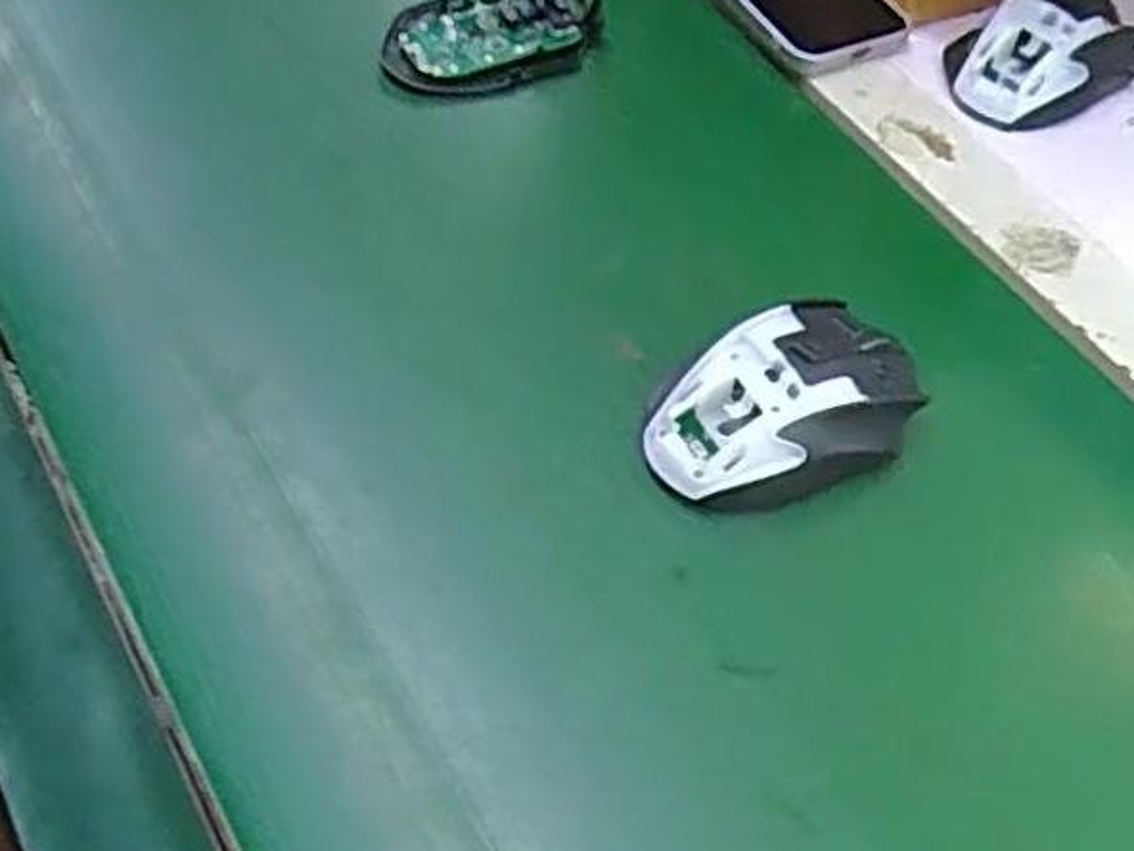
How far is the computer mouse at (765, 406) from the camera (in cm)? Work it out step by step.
Edge pixels: (644, 463), (912, 359)
True size ≈ 11.4 cm
Apparent size = √((912 - 644)² + (463 - 359)²) = 287 px
Focal length ≈ 1130 px
Depth = focal length · true size / apparent size = 1130 · 11.4 / 287 = 44.9 cm
